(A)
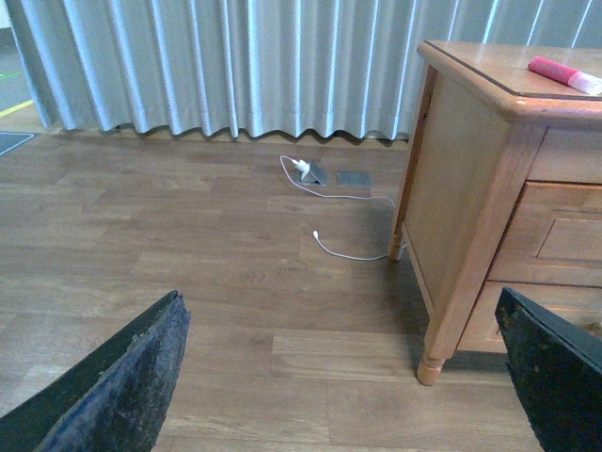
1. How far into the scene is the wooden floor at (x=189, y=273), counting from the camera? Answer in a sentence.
It's 937 mm away.
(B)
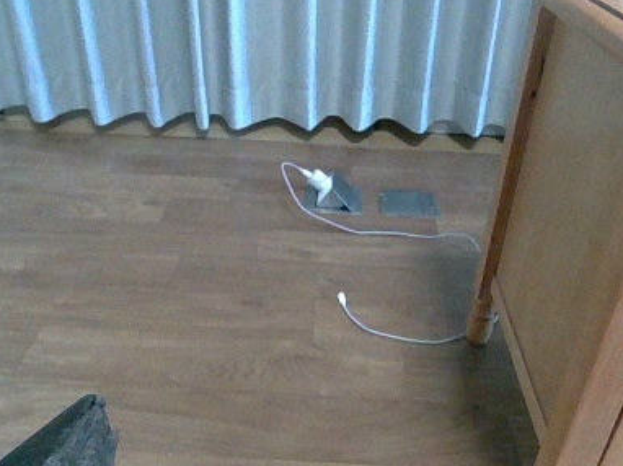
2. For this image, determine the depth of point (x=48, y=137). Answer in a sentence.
The camera is 1658 mm from point (x=48, y=137).
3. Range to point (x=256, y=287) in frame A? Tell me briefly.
907 mm or so.
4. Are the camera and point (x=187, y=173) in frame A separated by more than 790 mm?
yes
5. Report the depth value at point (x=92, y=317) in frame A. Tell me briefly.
810 mm, roughly.
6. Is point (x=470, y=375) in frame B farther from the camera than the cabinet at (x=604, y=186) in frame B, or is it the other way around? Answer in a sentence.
It would be point (x=470, y=375) in frame B.
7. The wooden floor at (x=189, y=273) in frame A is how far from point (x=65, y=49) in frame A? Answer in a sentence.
It's about 1169 mm.
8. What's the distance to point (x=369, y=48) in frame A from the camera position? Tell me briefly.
Roughly 1477 mm.
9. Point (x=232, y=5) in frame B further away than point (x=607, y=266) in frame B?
yes
